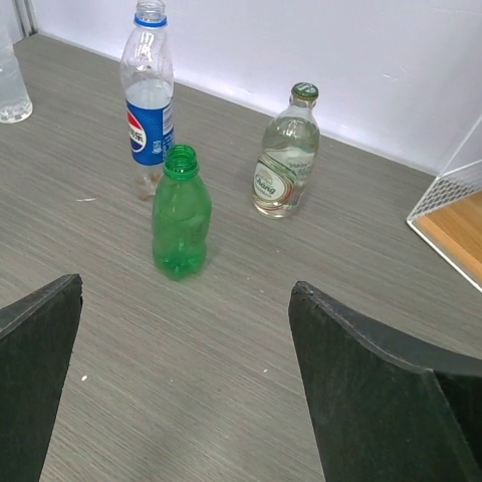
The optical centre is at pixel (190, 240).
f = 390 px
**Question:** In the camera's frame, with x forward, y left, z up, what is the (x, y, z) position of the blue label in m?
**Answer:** (0.425, 0.044, 0.125)

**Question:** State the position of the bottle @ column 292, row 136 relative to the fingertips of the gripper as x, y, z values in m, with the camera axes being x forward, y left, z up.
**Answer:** (0.273, -0.113, 0.131)

